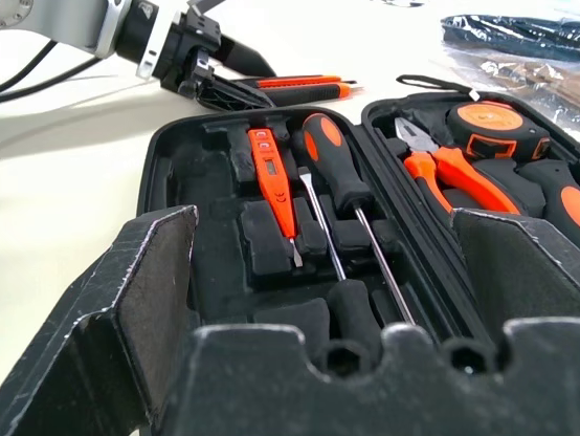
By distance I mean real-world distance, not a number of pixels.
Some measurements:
The distance of point (203, 229) from point (18, 244) is about 10.6 centimetres.
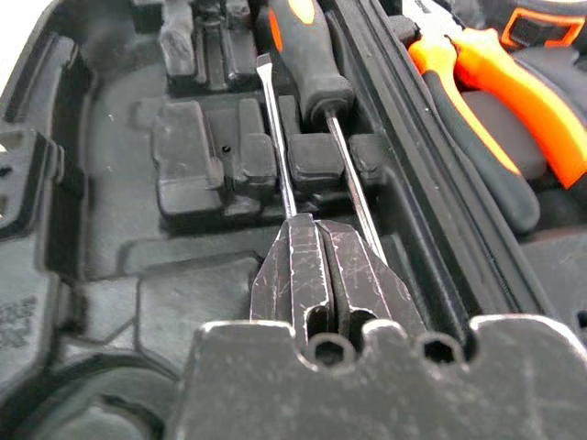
The distance of point (160, 247) from point (279, 155) is about 5.1 centimetres.
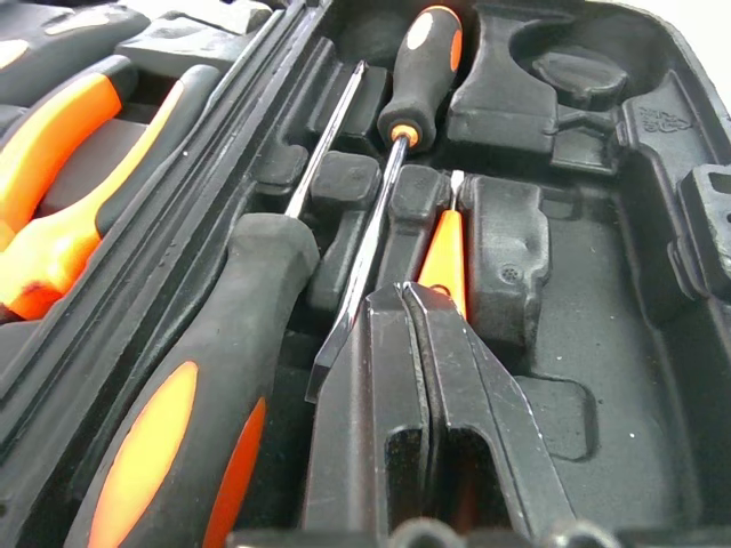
The distance of point (382, 388) from point (452, 450) is about 1.8 centimetres.
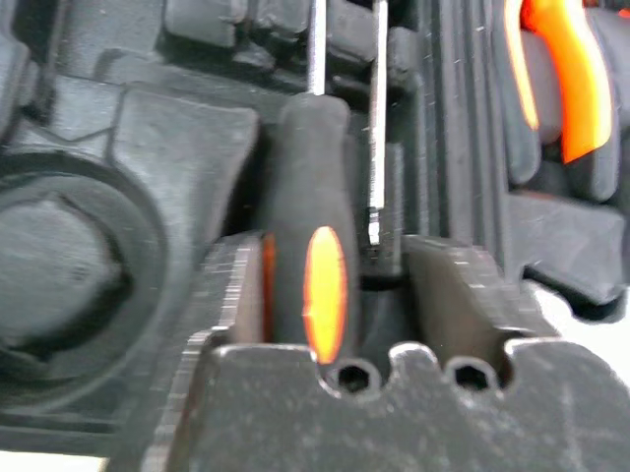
The distance of point (349, 89) from point (89, 249) is about 8.7 centimetres.
